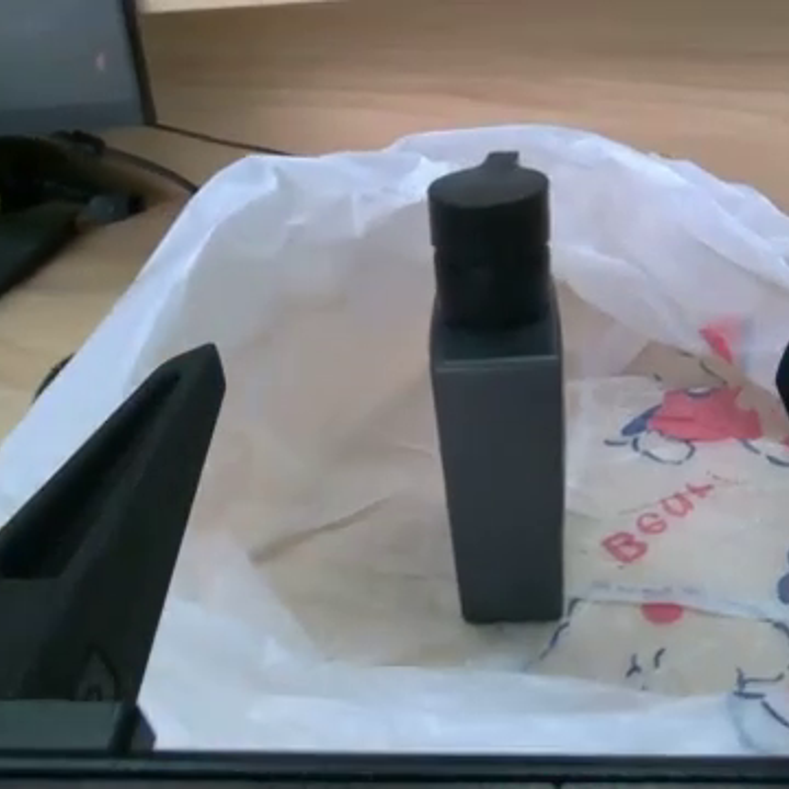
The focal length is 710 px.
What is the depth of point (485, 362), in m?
0.182
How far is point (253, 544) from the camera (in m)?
0.259
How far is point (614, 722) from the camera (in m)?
0.177
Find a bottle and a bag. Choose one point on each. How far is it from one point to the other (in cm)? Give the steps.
Bottle: at (496, 332), depth: about 19.0 cm
Bag: at (706, 656), depth: about 21.9 cm
Difference in the image plane: about 11.8 cm
Depth difference = 21.9 - 19.0 = 2.9 cm
Straight-line distance = sqrt(difference in the image plane^2 + depth difference^2) = sqrt(11.8^2 + 2.9^2) = 12.2 cm
